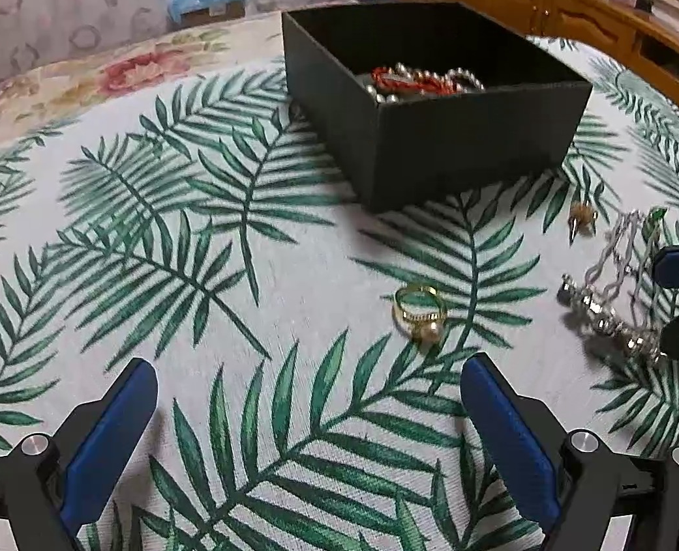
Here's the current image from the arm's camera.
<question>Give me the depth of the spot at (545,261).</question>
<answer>Depth: 16.2 centimeters.</answer>
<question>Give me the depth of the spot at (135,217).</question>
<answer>Depth: 17.2 centimeters.</answer>
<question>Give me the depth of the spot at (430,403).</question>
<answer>Depth: 12.5 centimeters.</answer>
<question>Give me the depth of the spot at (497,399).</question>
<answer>Depth: 9.4 centimeters.</answer>
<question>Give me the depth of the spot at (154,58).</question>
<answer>Depth: 94.2 centimeters.</answer>
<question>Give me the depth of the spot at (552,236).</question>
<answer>Depth: 17.0 centimeters.</answer>
